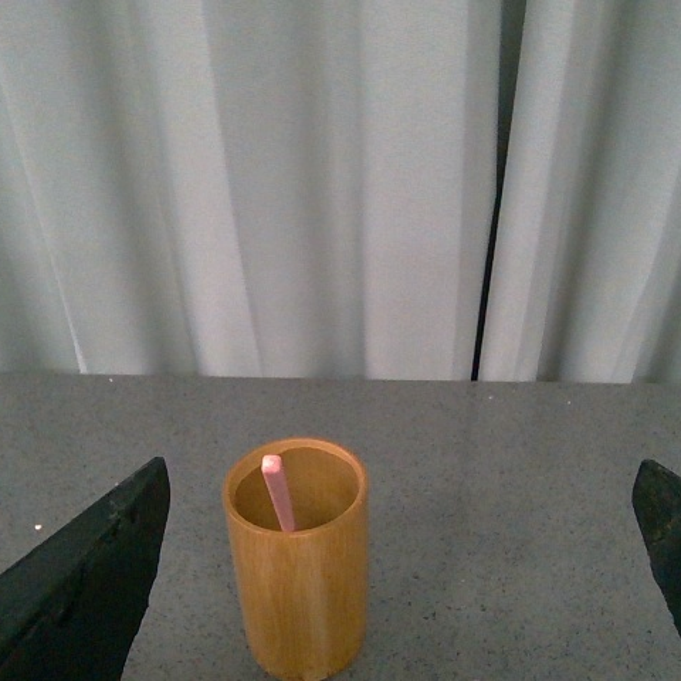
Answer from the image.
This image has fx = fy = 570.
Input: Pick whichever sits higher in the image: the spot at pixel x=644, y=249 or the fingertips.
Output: the spot at pixel x=644, y=249
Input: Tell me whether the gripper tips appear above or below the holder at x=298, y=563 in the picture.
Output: above
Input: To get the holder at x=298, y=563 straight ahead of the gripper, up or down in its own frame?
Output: down
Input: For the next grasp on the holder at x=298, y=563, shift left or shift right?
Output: left
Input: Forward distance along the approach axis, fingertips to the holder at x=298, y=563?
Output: about 12.1 centimeters
